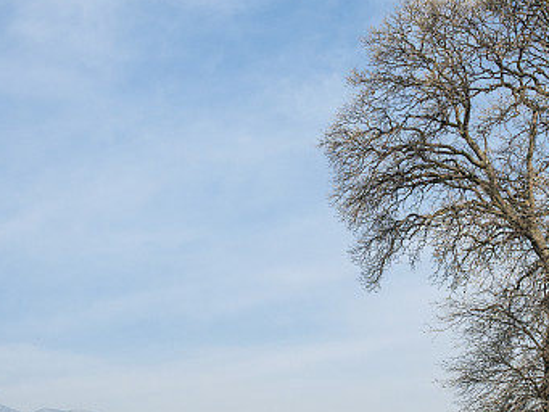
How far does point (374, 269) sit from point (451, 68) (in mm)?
6291

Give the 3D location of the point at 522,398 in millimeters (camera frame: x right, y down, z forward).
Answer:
(6650, 5148, 20986)

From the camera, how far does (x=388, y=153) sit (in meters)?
22.9

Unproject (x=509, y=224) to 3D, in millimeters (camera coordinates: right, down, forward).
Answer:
(6326, 491, 21186)

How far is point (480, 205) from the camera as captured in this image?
2151cm

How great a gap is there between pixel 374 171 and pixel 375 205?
3.28 ft

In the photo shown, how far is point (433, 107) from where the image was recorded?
22.8 m

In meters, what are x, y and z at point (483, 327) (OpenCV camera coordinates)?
(5.69, 3.29, 21.41)

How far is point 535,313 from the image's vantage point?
20965 millimetres

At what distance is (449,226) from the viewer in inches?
851

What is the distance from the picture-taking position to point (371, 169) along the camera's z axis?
76.3ft

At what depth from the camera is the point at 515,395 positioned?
21096mm

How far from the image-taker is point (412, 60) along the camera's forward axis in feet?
74.8

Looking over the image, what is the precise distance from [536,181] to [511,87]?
123 inches

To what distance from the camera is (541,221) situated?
20768 millimetres

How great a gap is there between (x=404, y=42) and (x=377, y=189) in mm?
4236
